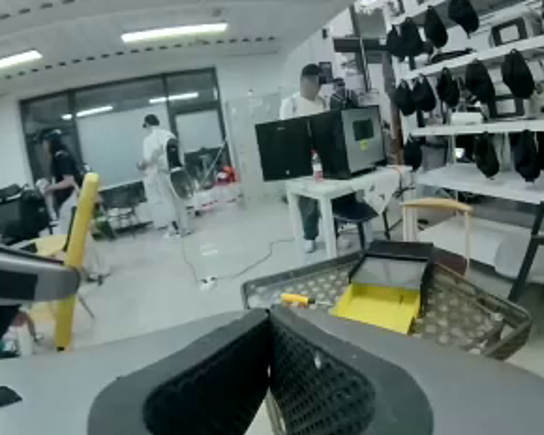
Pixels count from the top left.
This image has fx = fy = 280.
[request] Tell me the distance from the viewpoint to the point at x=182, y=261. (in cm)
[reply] approx. 301.2 cm
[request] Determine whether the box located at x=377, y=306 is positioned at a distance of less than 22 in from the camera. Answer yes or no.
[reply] no
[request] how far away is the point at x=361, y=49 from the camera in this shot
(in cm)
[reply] approx. 539.6 cm
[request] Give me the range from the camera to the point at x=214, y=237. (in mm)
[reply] approx. 3566 mm
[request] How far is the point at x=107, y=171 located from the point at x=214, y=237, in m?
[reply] approx. 2.459 m
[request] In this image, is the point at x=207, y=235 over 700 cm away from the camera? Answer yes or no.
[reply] no
